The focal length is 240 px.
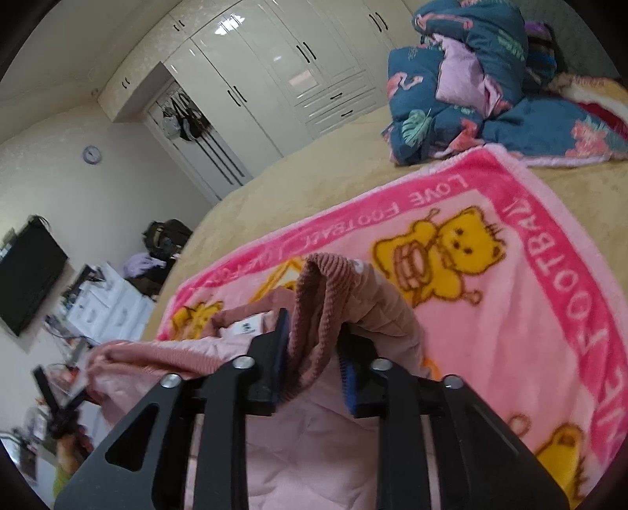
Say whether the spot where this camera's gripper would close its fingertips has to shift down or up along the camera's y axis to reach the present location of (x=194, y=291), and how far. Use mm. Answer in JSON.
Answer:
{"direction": "down", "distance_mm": 70}

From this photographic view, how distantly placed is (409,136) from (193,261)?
964 millimetres

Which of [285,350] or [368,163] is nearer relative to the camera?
[285,350]

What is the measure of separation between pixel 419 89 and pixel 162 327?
1.095 metres

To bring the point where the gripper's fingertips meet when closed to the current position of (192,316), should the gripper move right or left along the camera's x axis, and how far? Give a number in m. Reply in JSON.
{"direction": "left", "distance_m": 0.340}

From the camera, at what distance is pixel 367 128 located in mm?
1042

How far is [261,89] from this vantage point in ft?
6.225

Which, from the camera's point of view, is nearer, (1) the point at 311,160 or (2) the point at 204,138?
(1) the point at 311,160

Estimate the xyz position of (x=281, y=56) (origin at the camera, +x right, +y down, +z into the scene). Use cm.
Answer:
(-28.8, -190.6, 167.6)

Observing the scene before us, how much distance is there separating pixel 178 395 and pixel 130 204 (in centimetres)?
275.8

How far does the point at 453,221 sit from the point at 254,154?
2394 mm

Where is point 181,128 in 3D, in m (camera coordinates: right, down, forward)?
(-1.727, -1.708, 2.525)

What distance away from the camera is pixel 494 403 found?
0.508 feet

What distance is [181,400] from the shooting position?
0.060m

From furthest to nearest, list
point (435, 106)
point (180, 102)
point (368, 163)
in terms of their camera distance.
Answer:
1. point (180, 102)
2. point (368, 163)
3. point (435, 106)

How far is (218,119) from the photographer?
2052 mm

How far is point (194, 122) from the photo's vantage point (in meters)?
2.498

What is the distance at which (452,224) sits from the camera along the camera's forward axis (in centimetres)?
34.8

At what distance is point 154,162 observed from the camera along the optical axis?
2474 millimetres

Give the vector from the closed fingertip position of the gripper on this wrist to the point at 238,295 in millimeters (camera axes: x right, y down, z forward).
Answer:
(-177, 56, 425)

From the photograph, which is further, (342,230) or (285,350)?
(342,230)

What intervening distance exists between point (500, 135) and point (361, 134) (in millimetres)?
721

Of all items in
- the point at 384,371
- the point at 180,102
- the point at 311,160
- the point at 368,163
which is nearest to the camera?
the point at 384,371

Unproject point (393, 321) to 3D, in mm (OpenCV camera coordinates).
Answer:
(45, 36, 125)

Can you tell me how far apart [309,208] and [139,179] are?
2599mm

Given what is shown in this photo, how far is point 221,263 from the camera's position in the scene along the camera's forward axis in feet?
2.379

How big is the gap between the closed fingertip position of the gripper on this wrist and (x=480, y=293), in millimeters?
244
